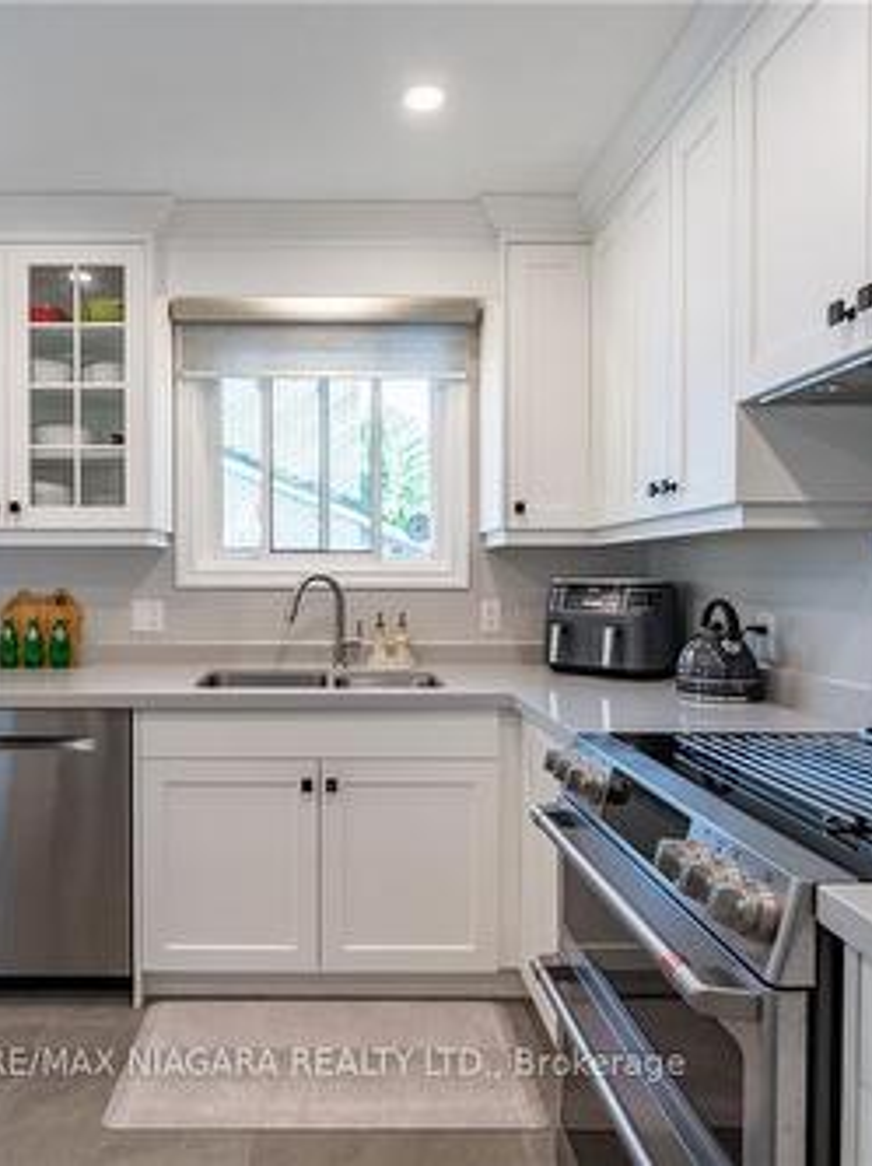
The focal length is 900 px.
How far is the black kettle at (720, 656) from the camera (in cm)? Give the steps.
Edges: (720, 598), (720, 700)
Real size ≈ 25.3 cm
Size in pixels = 700 − 598 = 102 px
Distance from the camera = focal length × real size ÷ size in pixels = 900 × 25.3 ÷ 102 = 223.2 cm
